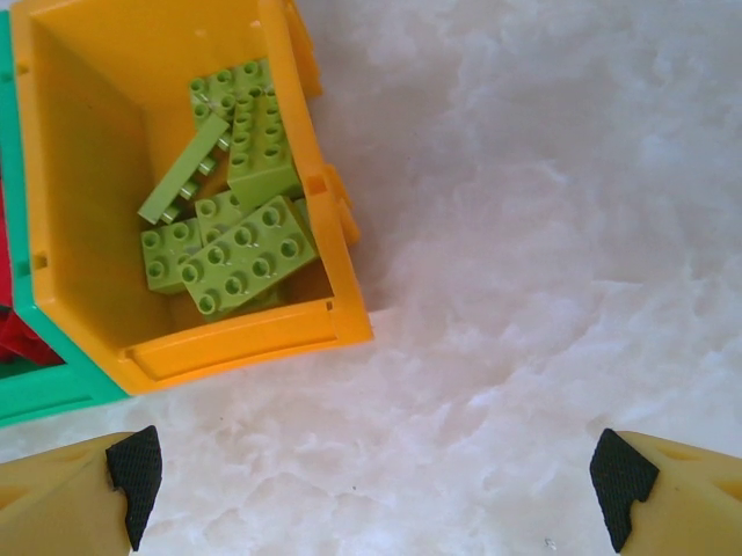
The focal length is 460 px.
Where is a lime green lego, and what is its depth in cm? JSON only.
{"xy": [269, 243], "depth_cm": 20.4}
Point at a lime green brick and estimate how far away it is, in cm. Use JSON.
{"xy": [168, 246], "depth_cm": 23.2}
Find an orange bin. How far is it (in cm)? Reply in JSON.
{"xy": [107, 68], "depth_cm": 23.6}
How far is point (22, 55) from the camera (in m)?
0.197
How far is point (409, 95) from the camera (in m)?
0.251
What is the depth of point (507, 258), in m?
0.229
